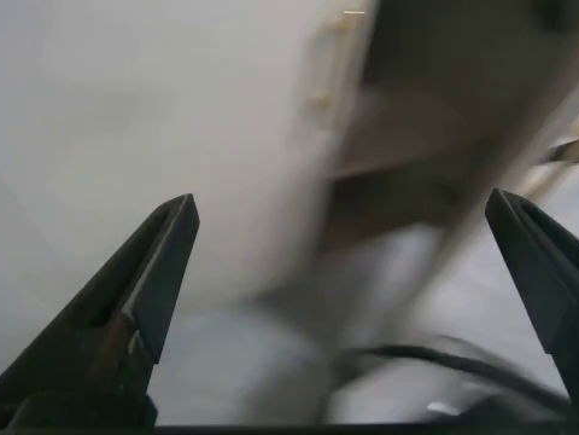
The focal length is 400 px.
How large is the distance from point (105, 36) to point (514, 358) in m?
0.997

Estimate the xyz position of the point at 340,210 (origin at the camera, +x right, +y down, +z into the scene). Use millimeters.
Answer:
(88, -11, 662)

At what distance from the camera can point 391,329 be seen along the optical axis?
0.897 metres

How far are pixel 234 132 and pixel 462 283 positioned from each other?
0.802 m

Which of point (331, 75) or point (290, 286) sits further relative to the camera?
point (290, 286)

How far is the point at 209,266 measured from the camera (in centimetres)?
62.5

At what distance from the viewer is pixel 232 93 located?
0.385 meters

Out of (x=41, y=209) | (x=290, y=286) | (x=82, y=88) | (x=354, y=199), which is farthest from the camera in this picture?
(x=290, y=286)

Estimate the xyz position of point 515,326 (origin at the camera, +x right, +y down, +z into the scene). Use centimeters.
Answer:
(56.0, 27.0, 92.5)

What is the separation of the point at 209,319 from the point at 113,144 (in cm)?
57.4

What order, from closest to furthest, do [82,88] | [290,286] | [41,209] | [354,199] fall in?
1. [82,88]
2. [41,209]
3. [354,199]
4. [290,286]

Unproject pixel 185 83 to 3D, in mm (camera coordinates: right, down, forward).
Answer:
(-92, -119, 356)

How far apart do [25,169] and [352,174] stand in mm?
400

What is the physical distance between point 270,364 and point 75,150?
612 millimetres

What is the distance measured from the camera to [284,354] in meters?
0.843

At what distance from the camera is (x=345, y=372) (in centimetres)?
82.9

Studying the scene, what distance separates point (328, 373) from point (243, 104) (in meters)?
0.632

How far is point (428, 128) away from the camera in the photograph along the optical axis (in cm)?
57.0

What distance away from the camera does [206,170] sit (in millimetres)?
455

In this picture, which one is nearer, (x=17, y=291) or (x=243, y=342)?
(x=17, y=291)

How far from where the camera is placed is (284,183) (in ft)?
1.752

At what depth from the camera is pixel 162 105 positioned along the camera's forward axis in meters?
0.364
